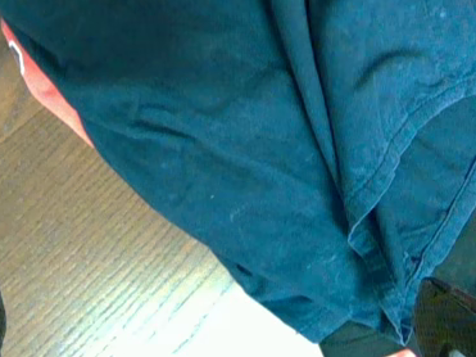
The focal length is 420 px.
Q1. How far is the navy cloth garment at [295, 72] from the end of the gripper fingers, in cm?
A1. ~15.4cm.

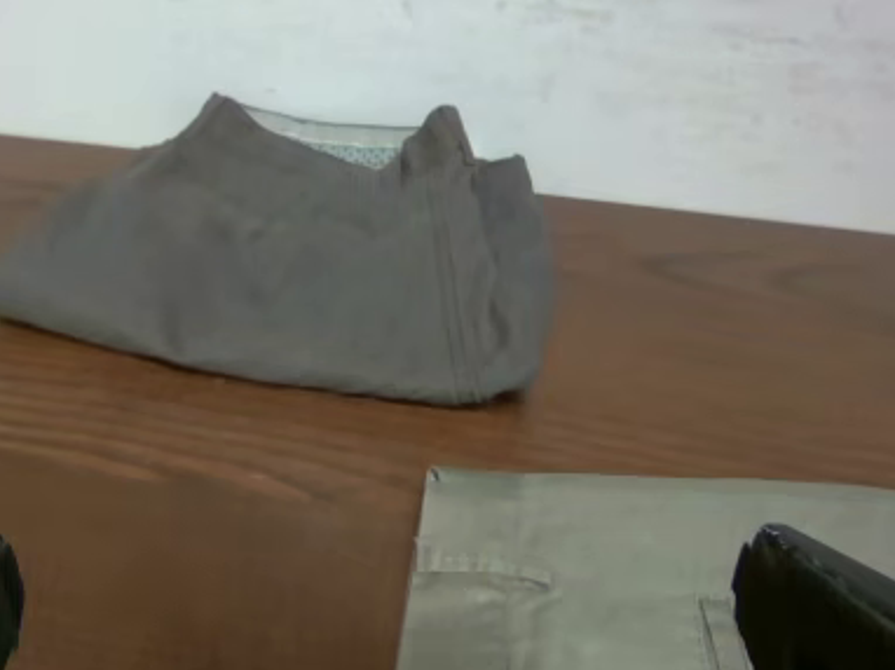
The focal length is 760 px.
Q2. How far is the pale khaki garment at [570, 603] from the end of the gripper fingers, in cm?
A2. ~22.0cm.

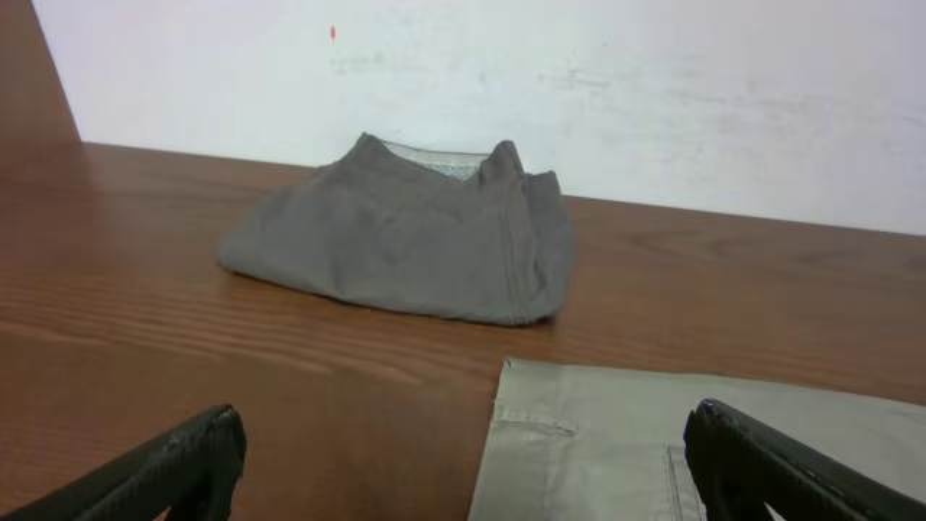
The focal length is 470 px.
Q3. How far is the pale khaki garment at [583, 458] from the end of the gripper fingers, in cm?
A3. ~21.8cm.

